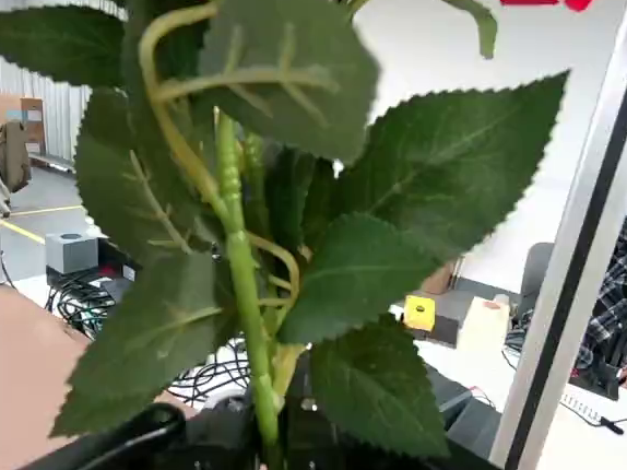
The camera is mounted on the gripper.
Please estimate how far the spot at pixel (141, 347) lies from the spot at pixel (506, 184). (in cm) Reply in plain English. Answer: About 6.7cm, straight-line.
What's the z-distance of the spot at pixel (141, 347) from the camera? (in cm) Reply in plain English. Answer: Its depth is about 7.1cm.
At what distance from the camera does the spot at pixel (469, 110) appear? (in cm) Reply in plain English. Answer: Roughly 7.5cm.
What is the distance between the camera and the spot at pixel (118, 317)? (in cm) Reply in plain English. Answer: The camera is 7.0cm from the spot at pixel (118, 317).
